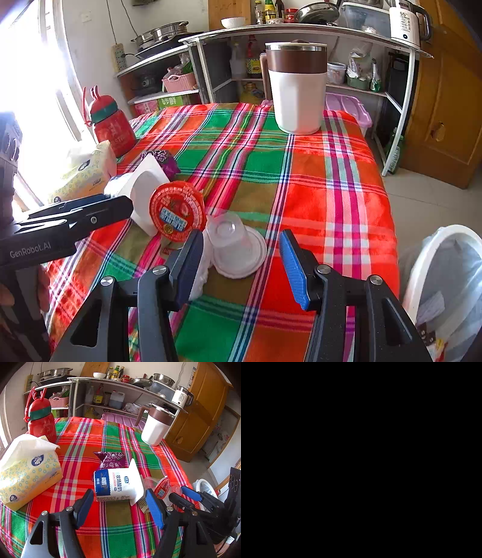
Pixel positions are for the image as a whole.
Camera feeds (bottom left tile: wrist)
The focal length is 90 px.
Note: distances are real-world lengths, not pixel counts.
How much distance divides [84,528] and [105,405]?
1157 mm

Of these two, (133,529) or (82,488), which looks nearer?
(133,529)

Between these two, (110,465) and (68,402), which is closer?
(110,465)

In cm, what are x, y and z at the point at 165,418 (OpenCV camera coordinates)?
(13.8, -14.0, 22.8)

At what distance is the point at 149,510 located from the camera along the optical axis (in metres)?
0.152

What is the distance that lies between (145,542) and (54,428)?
0.319m

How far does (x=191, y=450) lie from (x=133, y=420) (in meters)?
1.072

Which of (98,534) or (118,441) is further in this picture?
(118,441)

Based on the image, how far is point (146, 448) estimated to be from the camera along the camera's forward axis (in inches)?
11.34

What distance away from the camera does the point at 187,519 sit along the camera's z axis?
58 mm

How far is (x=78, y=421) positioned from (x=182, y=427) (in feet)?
3.949

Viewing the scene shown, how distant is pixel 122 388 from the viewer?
0.833m

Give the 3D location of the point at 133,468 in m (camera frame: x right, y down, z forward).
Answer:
(0.020, 0.004, 0.132)

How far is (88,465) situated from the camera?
182 millimetres

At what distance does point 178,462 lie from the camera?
0.969 ft

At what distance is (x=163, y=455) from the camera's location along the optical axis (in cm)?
29.0

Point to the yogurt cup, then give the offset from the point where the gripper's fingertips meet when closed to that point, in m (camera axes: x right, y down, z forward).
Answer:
(118, 485), offset (0.000, -0.010, -0.013)

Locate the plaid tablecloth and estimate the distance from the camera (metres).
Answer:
(117, 532), 0.116 metres

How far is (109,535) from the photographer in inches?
4.34
